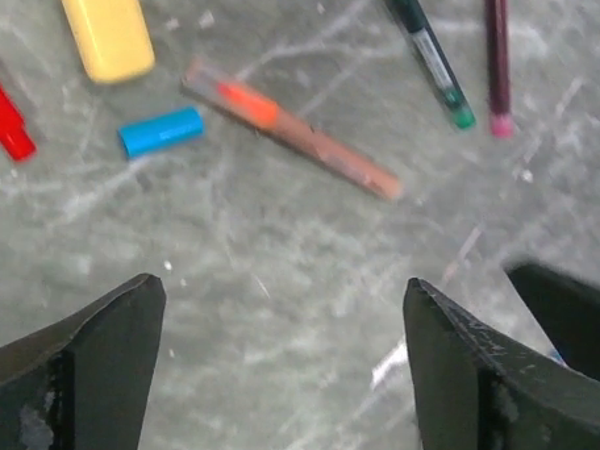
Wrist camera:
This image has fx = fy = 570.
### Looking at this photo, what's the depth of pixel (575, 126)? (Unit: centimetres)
33.0 cm.

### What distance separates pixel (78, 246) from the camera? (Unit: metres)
I'd estimate 0.225 m.

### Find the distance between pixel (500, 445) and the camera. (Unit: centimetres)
Roughly 7.6 cm.

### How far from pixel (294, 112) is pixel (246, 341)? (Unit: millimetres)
Approximately 113 mm.

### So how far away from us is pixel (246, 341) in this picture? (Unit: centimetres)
Around 27.8 cm.

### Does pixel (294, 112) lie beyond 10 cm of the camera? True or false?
true

